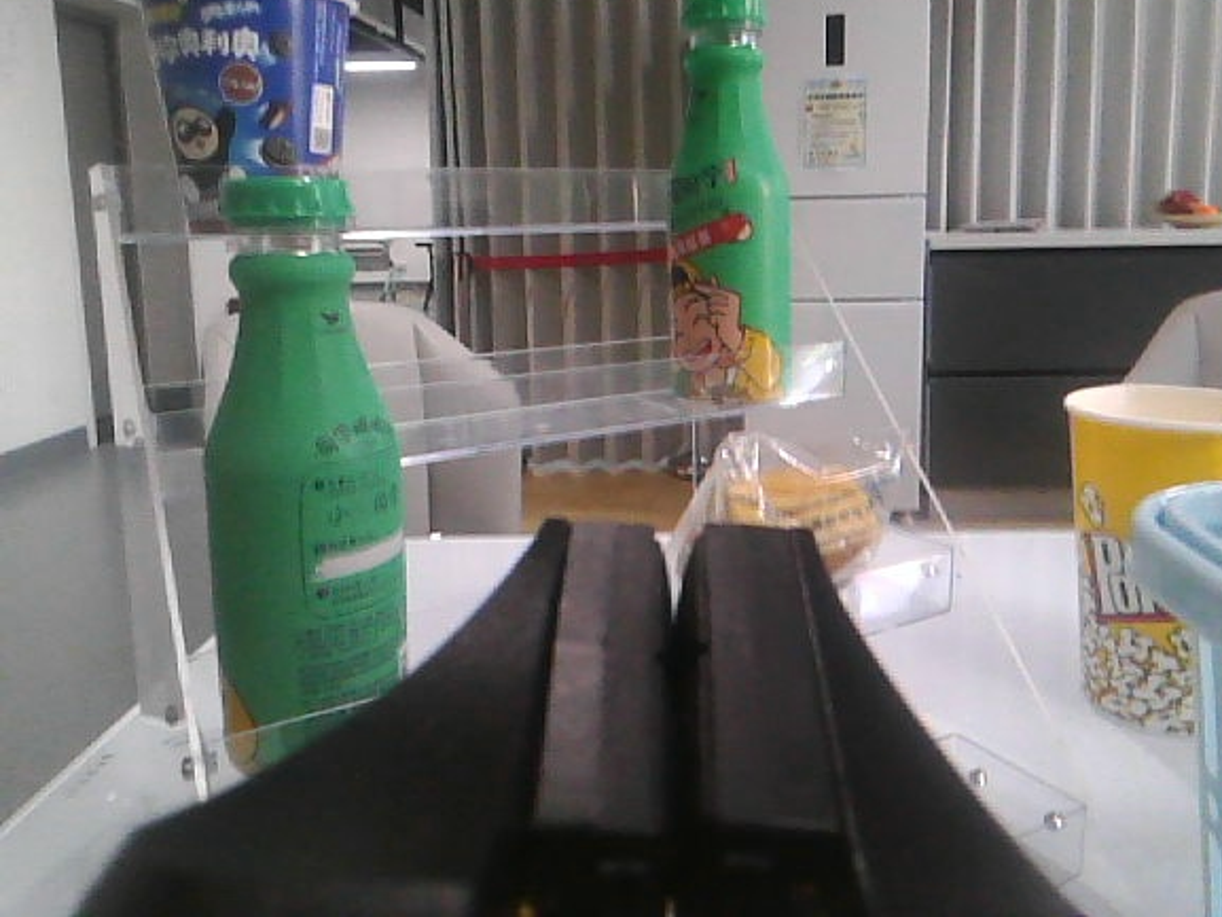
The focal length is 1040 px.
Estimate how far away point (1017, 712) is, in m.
0.611
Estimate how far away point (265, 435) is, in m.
0.348
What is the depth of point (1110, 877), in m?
0.463
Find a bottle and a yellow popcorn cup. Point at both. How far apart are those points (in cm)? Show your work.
Bottle: pixel (731, 191), depth ~ 51.9 cm
Yellow popcorn cup: pixel (1146, 439), depth ~ 55.7 cm
Gap across the image ~ 25.6 cm
Depth gap = 55.7 - 51.9 = 3.8 cm
Total distance = sqrt(gap across the image**2 + depth gap**2) = sqrt(25.6**2 + 3.8**2) = 25.9 cm
